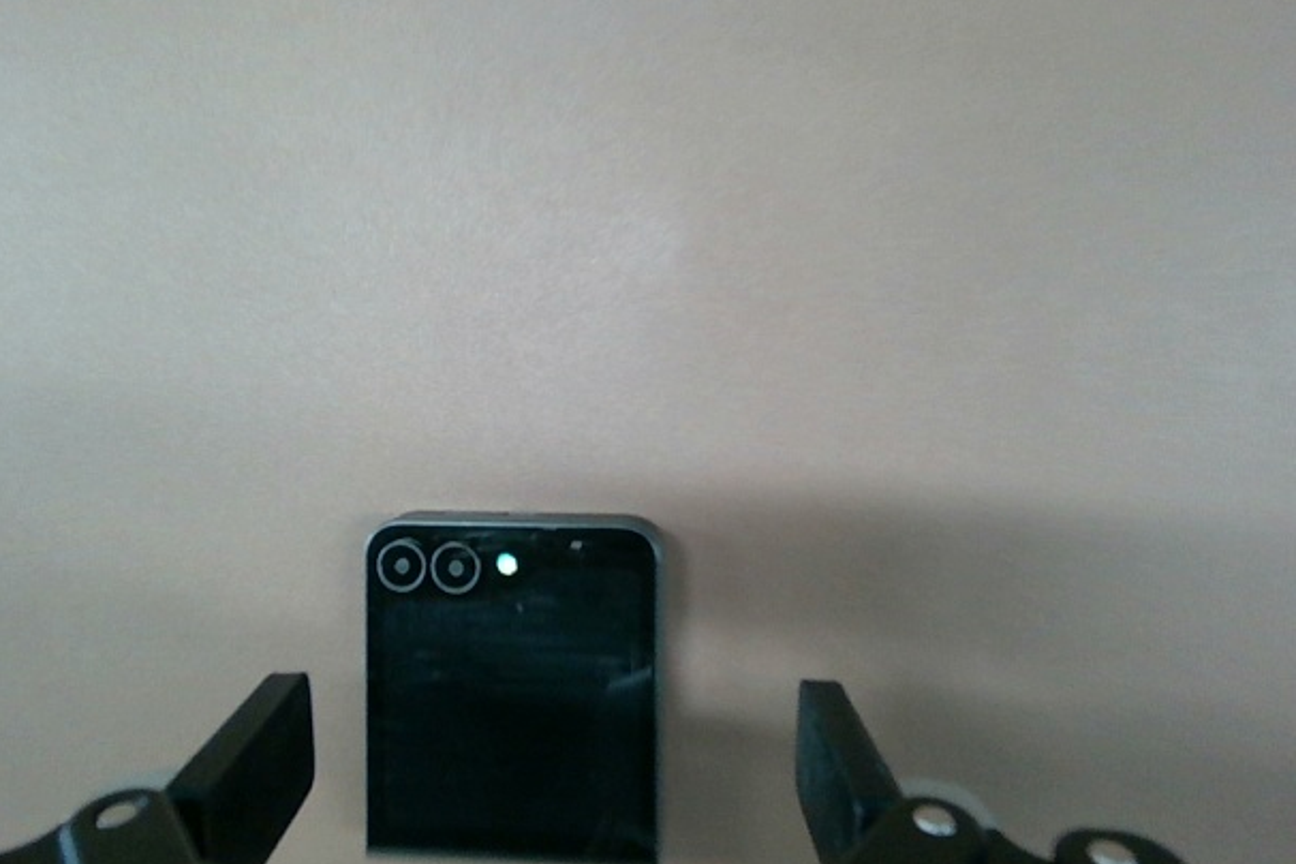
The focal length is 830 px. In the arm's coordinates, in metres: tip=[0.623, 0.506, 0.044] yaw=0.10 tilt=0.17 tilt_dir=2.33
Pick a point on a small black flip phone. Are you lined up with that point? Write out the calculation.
Small black flip phone: at (510, 696)
Spot straight below the gripper: (582, 657)
Error right in the picture ≈ -0.017 m
Error up in the picture ≈ -0.009 m
Picture right, in the arm's axes = (cos(yaw), sin(yaw)) = (cos(0.10), sin(0.10)) = (0.995, 0.100)
Picture up, in the arm's axes = (-sin(yaw), cos(yaw)) = (-0.100, 0.995)
Move = error right × picture right + error up × picture up = -0.017 × (0.995, 0.100) + (-0.009) × (-0.100, 0.995) = (-0.016, -0.011) m
Target = tip + move = (0.623, 0.506) + (-0.016, -0.011) = (0.607, 0.495) m
Distance to move = √((-0.016)² + (-0.011)²) = 0.019 m
Lined up (within 0.02 m)? 0.019 < 0.02, so yes
